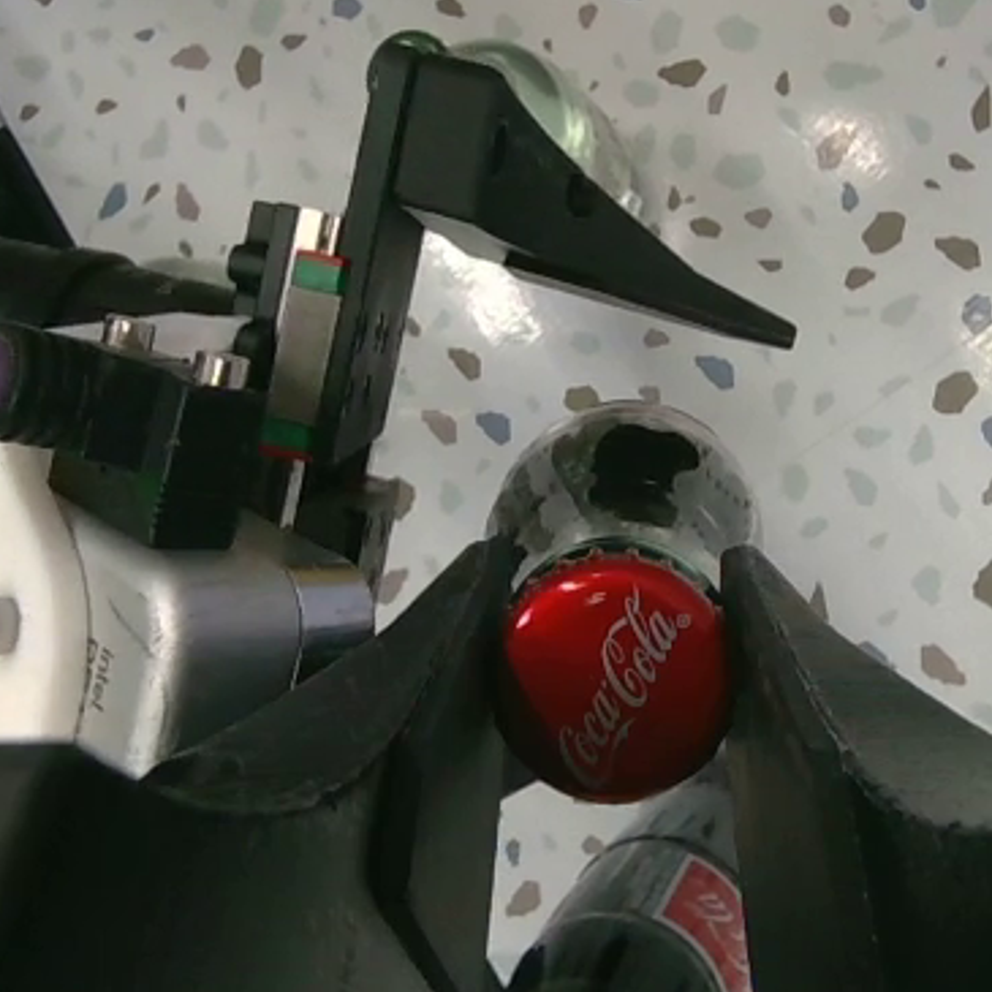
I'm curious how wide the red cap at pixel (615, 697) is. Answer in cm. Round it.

2

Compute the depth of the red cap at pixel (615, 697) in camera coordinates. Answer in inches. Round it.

4

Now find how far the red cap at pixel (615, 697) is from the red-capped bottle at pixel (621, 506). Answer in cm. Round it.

5

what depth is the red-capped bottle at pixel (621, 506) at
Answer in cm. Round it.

15

